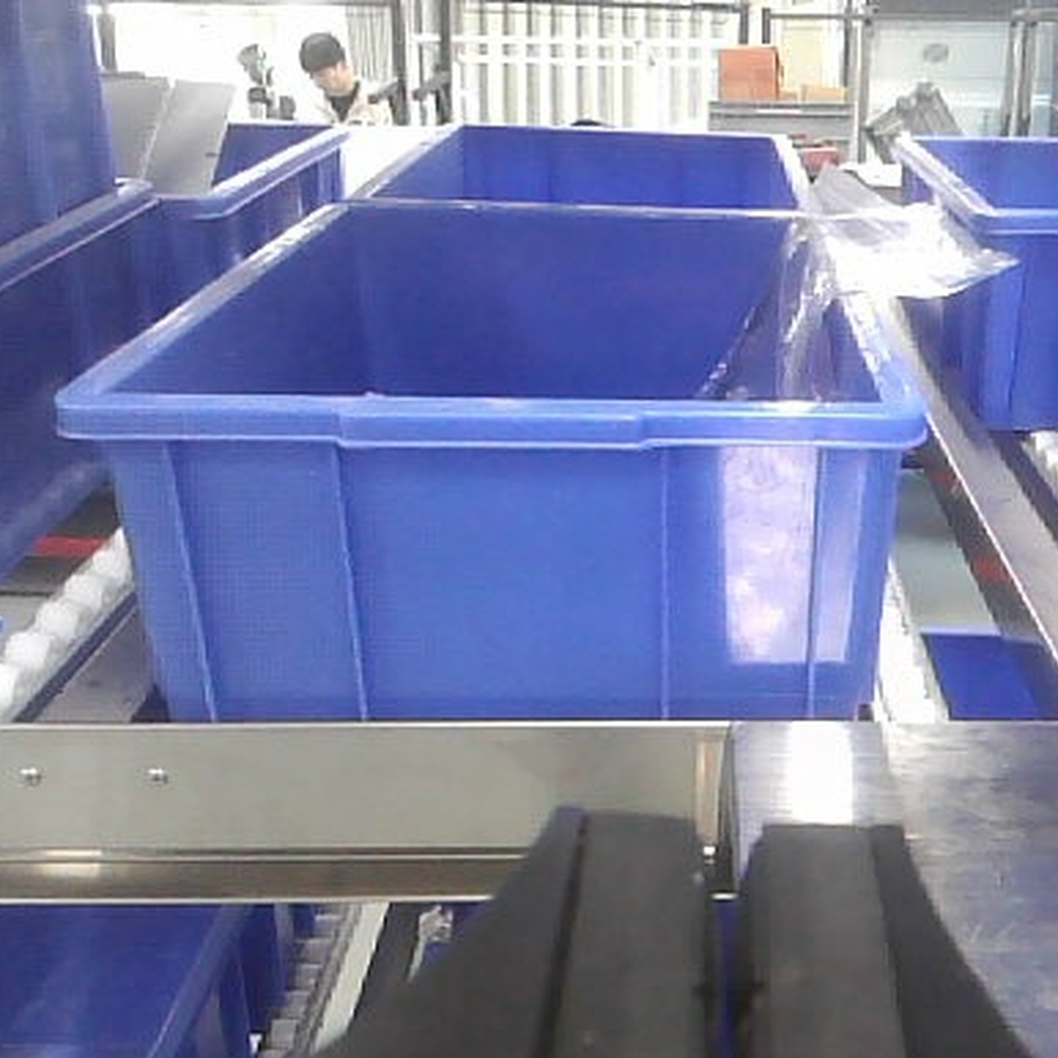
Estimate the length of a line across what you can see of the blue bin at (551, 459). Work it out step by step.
Actual span ≈ 33.1 cm
Opposite edges: (111, 462), (900, 458)
Apparent span = sqrt((900 - 111)^2 + (462 - 458)^2) = 789 px
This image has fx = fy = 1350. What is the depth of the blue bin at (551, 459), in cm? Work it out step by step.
Distance from the camera = focal length * actual span / apparent span = 1350 * 33.1 / 789 = 56.6 cm
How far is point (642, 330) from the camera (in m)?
1.011
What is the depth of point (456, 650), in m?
0.612
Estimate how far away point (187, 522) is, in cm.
57.8
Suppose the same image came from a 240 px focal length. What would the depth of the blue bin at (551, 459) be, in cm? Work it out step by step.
Distance from the camera = focal length * actual span / apparent span = 240 * 33.1 / 789 = 10.1 cm
